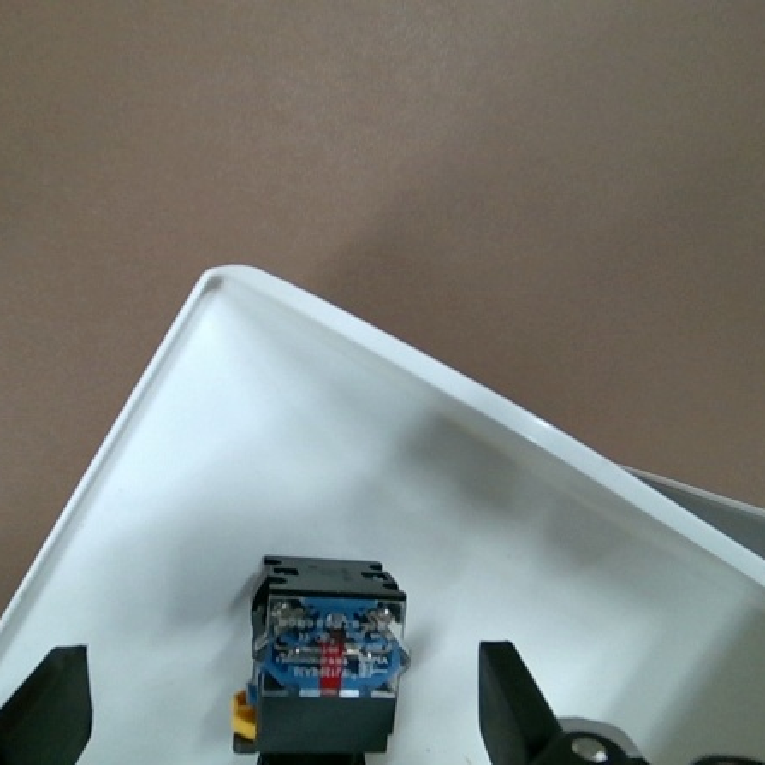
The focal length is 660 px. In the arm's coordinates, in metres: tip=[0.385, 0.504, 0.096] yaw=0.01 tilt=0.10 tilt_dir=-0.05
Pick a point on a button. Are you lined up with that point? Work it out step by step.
Button: at (327, 661)
Going straight down, the gripper lands at: (283, 654)
Offset right in the picture ≈ 0.010 m
Offset up in the picture ≈ 0.005 m
Picture right, in the arm's axes = (cos(yaw), sin(yaw)) = (cos(0.01), sin(0.01)) = (1.000, 0.010)
Picture up, in the arm's axes = (-sin(yaw), cos(yaw)) = (-0.010, 1.000)
Move = offset right × picture right + offset up × picture up = 0.010 × (1.000, 0.010) + 0.005 × (-0.010, 1.000) = (0.010, 0.005) m
Target = tip + move = (0.385, 0.504) + (0.010, 0.005) = (0.395, 0.509) m
Length of the move = √(0.010² + 0.005²) = 0.011 m
Lined up (within 0.02 m)? 0.011 < 0.02, so yes
